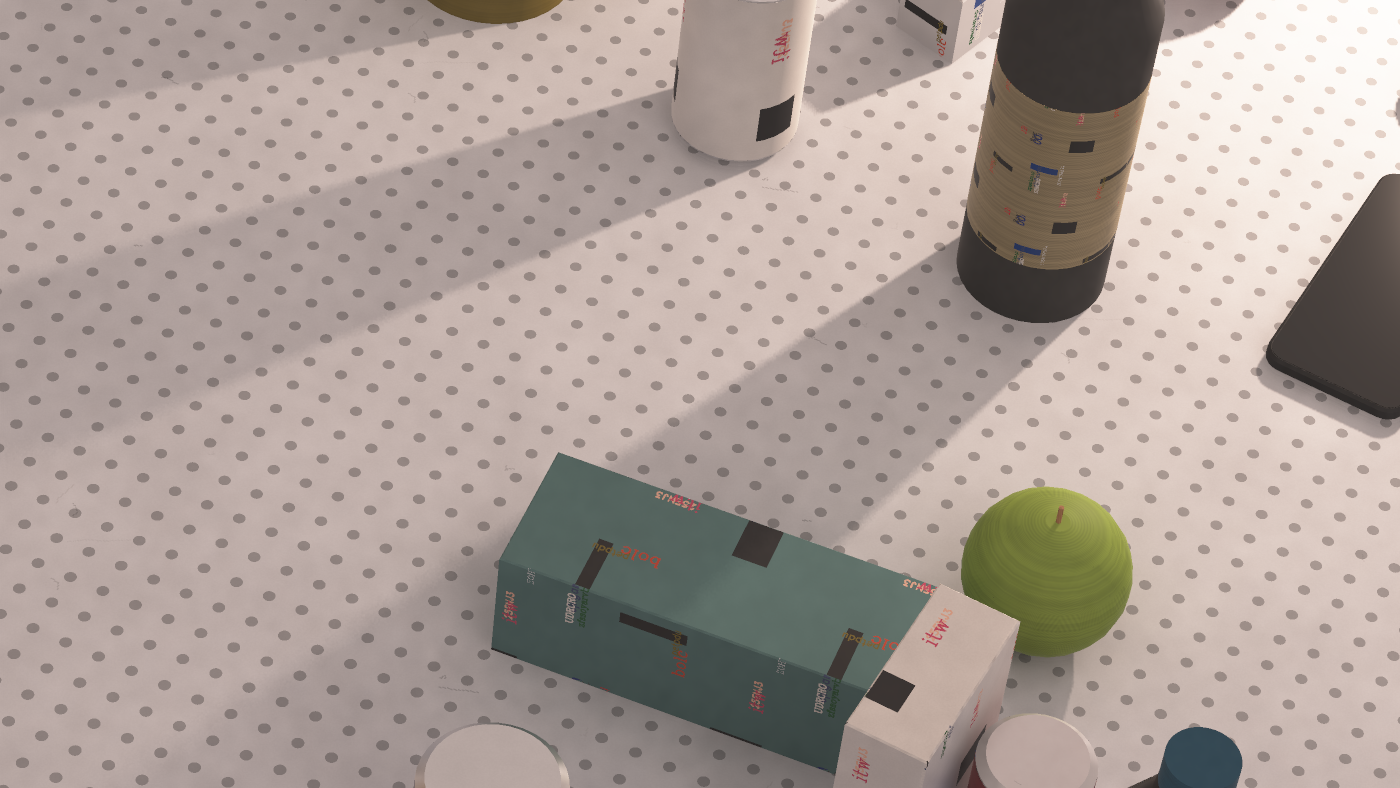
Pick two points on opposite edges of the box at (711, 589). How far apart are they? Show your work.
Physical size ≈ 9.7 cm
Endpoints: (667, 713), (738, 516)
Apparent size = sqrt((738 - 667)^2 + (713 - 516)^2) = 209 px
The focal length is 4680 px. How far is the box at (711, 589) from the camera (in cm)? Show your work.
Depth = focal length * physical size / apparent size = 4680 * 9.7 / 209 = 217.2 cm
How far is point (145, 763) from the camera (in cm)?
212.1
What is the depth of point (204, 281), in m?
2.317
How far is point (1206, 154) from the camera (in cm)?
243.7
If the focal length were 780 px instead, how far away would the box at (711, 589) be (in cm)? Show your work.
Depth = focal length * physical size / apparent size = 780 * 9.7 / 209 = 36.2 cm
